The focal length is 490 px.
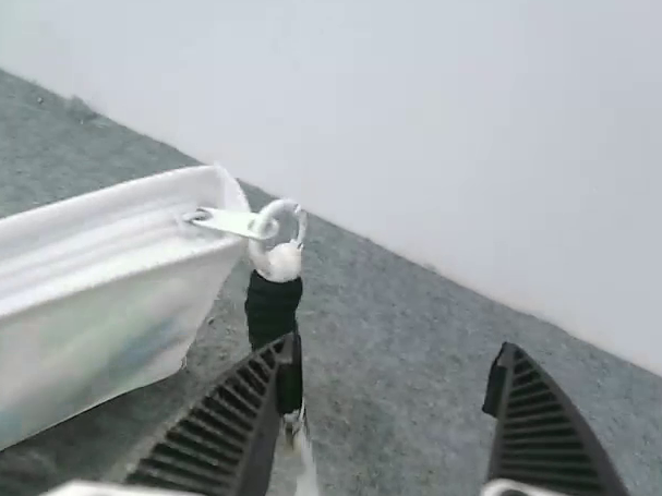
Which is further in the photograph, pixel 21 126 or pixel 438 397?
pixel 21 126

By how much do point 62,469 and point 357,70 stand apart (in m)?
0.317

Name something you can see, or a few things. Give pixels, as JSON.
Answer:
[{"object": "pouch wall", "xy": [85, 301]}]

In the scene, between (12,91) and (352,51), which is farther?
(12,91)

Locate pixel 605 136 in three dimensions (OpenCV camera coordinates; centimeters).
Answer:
(18.6, -7.5, 32.9)

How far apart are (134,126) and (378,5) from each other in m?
0.267

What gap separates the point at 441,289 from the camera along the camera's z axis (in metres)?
0.429

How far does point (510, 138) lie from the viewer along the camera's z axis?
356 millimetres

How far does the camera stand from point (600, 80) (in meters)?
0.311

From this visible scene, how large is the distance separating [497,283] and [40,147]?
417mm

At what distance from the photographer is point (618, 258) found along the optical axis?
37.7 centimetres

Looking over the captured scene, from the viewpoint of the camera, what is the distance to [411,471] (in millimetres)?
302

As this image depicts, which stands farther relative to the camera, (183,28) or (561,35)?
(183,28)

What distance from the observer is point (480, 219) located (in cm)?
40.3

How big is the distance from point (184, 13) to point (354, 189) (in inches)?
7.75

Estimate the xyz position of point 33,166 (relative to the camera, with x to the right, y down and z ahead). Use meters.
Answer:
(-0.249, -0.068, 0.420)

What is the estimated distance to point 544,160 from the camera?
35.6 centimetres

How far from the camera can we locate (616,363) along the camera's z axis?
1.363ft
